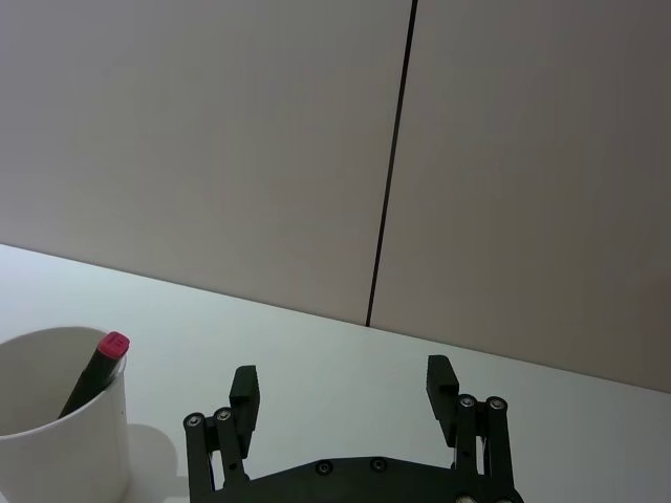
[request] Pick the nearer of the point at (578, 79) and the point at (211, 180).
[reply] The point at (578, 79)
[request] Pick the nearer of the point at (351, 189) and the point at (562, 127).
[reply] The point at (562, 127)
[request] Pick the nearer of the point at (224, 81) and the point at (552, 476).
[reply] The point at (552, 476)
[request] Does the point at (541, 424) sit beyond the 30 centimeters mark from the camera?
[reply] Yes
